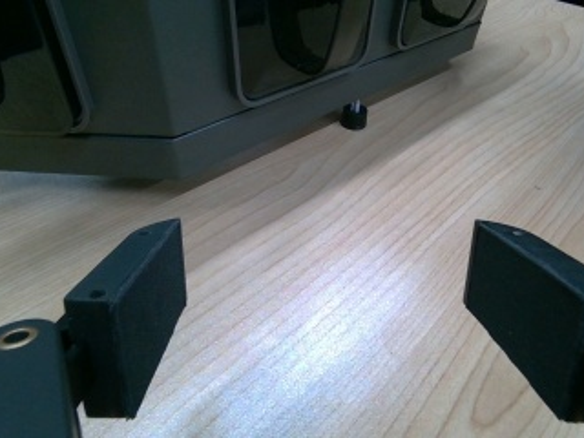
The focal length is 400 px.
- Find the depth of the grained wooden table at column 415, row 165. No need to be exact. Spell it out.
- twenty-one centimetres
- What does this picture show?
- Two dark gripper jaws are spread open above a pale wood-grain surface, with a dark grey object that has glossy panels and a small black foot standing behind them.
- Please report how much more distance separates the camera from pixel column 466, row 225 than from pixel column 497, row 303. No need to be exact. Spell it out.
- nine centimetres
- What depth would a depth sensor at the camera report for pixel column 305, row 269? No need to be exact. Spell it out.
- sixteen centimetres
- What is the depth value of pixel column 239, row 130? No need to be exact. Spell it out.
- eighteen centimetres
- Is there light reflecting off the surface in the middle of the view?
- Yes, a bright sheen.
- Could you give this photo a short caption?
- Open gripper over a wood-grain tabletop
